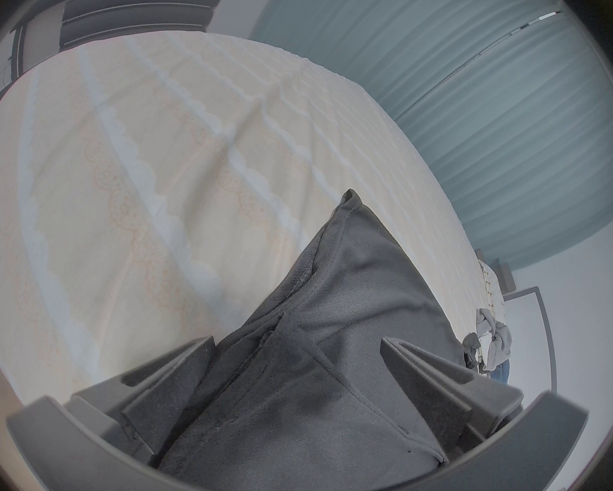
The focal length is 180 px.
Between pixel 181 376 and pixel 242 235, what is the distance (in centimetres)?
8.5

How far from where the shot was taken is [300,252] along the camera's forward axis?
0.134m

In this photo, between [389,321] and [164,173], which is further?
[389,321]

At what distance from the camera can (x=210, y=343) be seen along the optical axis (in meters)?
0.075

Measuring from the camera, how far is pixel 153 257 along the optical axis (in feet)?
0.247

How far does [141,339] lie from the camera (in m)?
0.058

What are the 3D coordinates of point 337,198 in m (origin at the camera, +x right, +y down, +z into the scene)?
(0.033, -0.051, 0.190)

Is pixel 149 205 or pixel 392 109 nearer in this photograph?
pixel 149 205

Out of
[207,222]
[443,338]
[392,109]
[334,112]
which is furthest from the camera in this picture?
[392,109]

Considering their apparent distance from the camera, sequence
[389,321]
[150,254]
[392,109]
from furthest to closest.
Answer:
[392,109] → [389,321] → [150,254]

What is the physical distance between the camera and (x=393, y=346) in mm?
80

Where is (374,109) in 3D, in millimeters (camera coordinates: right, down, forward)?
(296, -579, 648)

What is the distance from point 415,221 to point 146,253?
388mm

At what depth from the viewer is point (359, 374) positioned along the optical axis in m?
0.114

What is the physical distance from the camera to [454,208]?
4.092ft

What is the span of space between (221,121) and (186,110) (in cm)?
3.4

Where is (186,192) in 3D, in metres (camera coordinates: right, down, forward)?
(-0.074, -0.034, 0.097)

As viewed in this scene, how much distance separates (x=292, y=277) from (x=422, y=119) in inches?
60.68

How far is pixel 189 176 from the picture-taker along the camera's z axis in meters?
0.102

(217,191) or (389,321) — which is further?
(389,321)

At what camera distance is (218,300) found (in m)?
0.089

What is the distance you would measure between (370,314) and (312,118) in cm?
26.8

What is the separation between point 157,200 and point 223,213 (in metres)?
0.042
